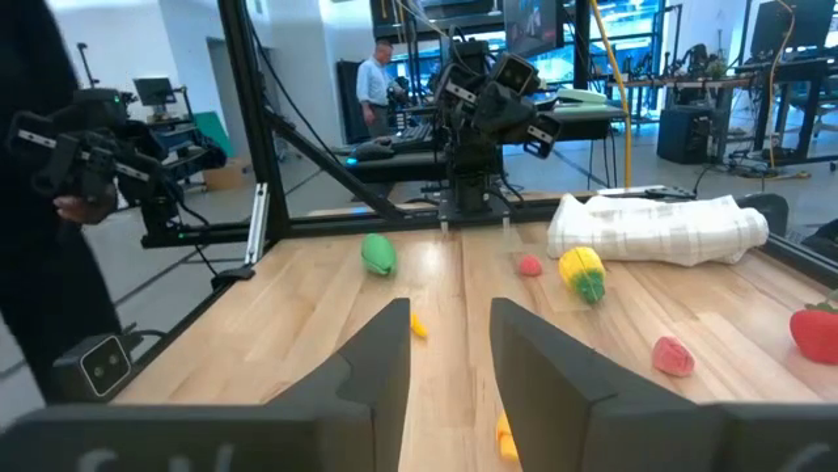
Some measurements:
Question: Please estimate how far the strawberry at 813,325 lies ahead of the gripper tips along its pointing axis.
Answer: 205mm.

Question: What lateral offset separates the strawberry at 813,325 from the gripper's fingertips?
Answer: 319mm right.

Question: How far should the fingers shift up or down, in the wrist frame, to be in line with the strawberry at 813,325?
Answer: 135mm down.

